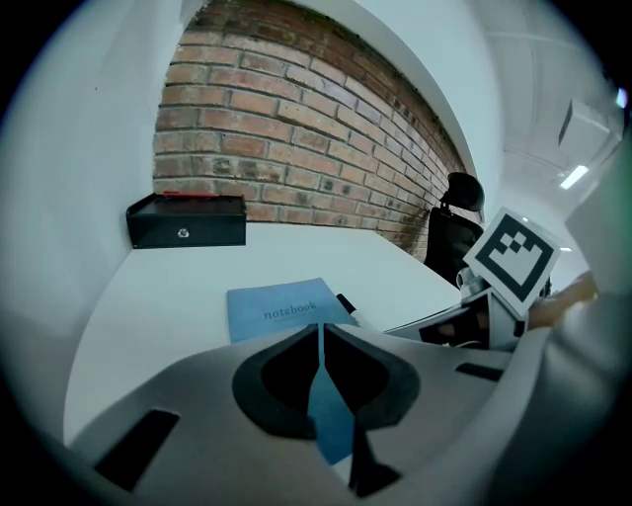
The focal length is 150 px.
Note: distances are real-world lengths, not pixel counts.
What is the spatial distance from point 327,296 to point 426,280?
33.2 cm

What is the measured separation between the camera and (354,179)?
0.508m

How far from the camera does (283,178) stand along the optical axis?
401 millimetres

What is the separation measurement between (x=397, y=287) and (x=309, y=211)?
1.155 ft

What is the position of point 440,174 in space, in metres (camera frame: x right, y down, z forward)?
(0.820, -0.516, 0.767)

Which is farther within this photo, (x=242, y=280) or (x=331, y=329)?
(x=242, y=280)

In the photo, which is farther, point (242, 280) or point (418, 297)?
point (418, 297)

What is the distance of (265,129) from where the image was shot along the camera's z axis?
1.015 feet

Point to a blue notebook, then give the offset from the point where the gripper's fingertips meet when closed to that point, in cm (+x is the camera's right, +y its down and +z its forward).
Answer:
[278, 307], offset (-5.8, 1.9, 7.3)

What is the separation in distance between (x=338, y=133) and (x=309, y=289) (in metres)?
0.466

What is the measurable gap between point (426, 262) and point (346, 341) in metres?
1.156

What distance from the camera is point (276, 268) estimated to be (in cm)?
26.7

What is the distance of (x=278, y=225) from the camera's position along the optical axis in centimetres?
44.7

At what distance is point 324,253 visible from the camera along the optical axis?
363mm

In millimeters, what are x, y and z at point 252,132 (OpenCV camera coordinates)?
(-165, -299, 300)

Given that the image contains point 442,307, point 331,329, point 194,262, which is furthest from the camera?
point 442,307

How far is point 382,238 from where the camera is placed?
24.22 inches

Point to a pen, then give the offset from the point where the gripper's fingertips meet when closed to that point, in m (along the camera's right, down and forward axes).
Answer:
(346, 303), offset (0.035, 0.027, 0.111)

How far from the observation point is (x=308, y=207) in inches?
19.08
